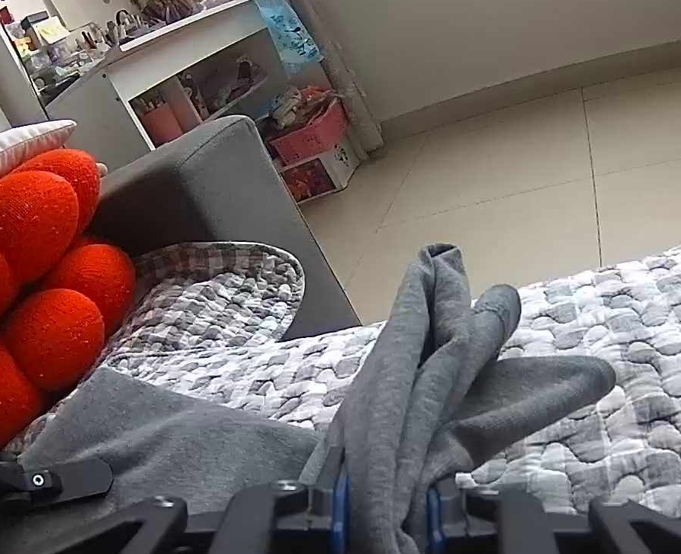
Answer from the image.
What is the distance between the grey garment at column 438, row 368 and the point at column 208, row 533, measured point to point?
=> around 3in
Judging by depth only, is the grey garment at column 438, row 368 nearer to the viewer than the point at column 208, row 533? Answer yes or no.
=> no
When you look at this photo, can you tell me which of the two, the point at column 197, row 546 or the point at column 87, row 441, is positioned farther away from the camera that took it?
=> the point at column 87, row 441
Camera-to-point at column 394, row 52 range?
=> around 78in
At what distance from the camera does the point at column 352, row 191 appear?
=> around 75in
